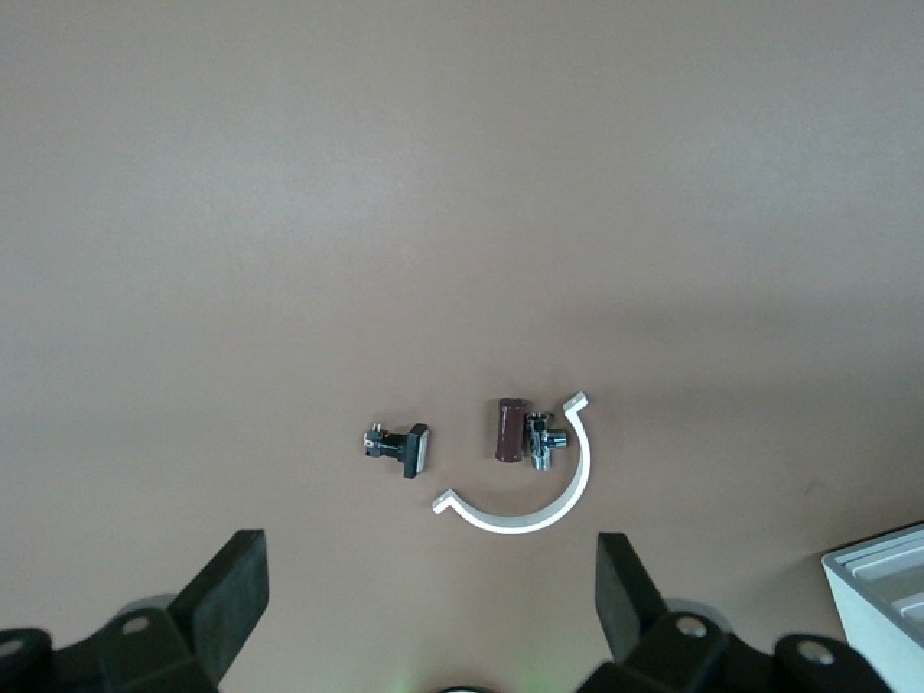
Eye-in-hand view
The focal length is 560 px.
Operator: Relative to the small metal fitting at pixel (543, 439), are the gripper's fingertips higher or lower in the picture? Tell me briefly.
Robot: In the picture, the gripper's fingertips appear lower than the small metal fitting at pixel (543, 439).
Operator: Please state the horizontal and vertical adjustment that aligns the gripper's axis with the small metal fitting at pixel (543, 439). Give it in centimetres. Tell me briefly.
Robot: Move 8.8 centimeters to the right and 6.3 centimeters down.
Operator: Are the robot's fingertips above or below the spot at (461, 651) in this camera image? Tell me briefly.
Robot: In the camera image, the robot's fingertips are above the spot at (461, 651).
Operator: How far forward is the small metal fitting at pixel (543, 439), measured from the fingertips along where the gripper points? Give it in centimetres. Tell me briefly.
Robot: 40.6 centimeters.
